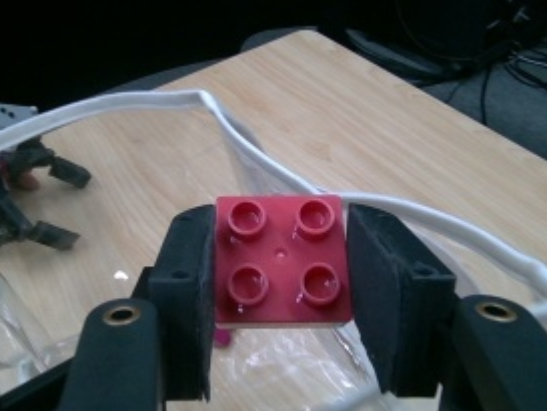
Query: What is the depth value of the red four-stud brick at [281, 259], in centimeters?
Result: 10.8 cm
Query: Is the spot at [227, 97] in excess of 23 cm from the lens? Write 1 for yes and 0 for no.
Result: 1
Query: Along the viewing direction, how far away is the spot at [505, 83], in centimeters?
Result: 165.6 cm
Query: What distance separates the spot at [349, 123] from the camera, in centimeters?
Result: 52.8 cm
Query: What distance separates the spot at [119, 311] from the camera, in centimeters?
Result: 6.8 cm
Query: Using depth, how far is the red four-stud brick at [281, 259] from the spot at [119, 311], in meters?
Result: 0.048 m
